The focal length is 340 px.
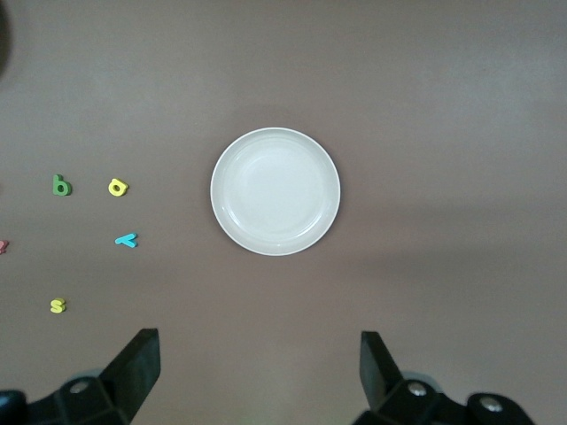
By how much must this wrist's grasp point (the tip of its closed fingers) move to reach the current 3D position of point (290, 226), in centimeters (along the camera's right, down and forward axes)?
(1.8, -4.0, 39.2)

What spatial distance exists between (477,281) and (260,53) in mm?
508

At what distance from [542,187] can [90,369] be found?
83.8 centimetres

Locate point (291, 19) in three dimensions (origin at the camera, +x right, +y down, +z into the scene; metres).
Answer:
(0.009, -0.282, 0.495)

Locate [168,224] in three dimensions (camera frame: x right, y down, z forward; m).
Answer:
(-0.192, 0.017, 0.563)

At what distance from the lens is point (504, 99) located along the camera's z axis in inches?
20.20

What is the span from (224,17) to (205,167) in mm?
222

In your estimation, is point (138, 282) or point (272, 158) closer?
point (272, 158)

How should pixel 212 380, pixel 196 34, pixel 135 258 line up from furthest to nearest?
pixel 212 380 > pixel 135 258 > pixel 196 34

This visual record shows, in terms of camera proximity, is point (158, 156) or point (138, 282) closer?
point (158, 156)

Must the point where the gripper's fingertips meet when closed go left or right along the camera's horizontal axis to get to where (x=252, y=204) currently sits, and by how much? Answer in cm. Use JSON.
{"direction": "left", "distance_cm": 4.1}

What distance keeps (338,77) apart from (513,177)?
31.8 centimetres

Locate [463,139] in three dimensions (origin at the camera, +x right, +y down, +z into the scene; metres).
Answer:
(0.275, -0.115, 0.526)

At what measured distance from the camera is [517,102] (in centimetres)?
51.4

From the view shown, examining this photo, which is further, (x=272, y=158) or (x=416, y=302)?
(x=416, y=302)

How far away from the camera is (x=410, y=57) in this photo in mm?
503

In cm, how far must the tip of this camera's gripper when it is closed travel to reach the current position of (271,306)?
43.8

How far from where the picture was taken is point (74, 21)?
49.9 centimetres

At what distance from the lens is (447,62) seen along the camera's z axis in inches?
19.82

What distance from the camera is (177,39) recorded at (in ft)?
1.646

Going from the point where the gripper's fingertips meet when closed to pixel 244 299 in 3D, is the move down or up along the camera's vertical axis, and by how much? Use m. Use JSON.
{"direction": "down", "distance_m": 0.088}

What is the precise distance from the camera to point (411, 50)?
19.71 inches

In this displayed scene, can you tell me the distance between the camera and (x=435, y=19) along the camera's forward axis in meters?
0.491

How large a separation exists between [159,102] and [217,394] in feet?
1.707

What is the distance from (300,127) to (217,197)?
167 millimetres

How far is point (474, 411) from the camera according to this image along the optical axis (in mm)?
94

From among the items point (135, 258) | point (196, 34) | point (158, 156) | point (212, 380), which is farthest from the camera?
point (212, 380)
